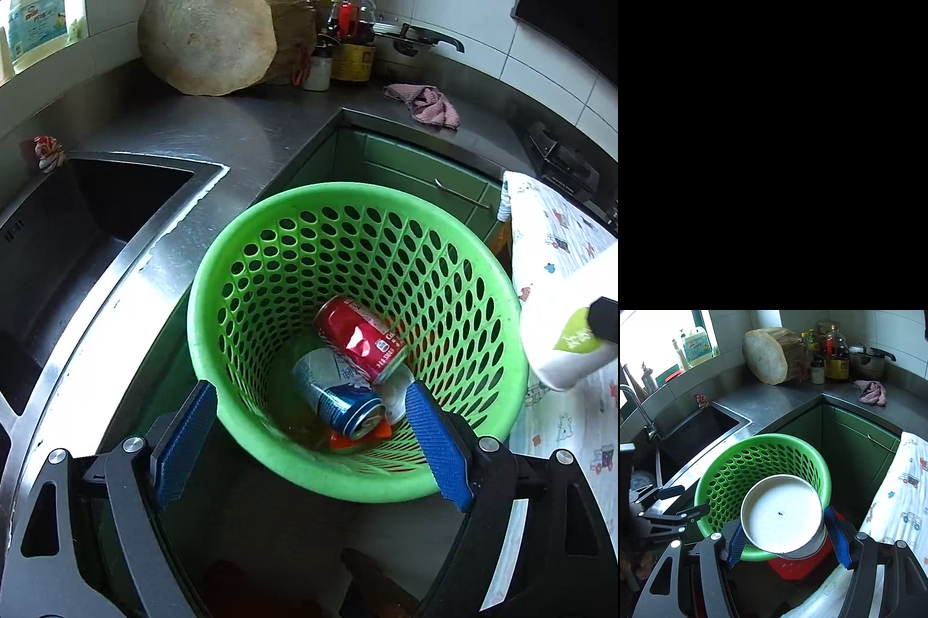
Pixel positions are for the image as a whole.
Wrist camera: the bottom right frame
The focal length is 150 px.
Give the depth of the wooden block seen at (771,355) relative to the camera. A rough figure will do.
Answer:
Approximately 19 in
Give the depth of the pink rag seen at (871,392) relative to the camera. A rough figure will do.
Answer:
Approximately 16 in
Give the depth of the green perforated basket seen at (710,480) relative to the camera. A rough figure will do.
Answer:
Approximately 12 in
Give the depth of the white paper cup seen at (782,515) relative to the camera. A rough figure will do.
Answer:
Approximately 3 in
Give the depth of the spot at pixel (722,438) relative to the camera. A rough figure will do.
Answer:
Approximately 16 in
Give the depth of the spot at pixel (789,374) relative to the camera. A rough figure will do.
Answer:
Approximately 19 in
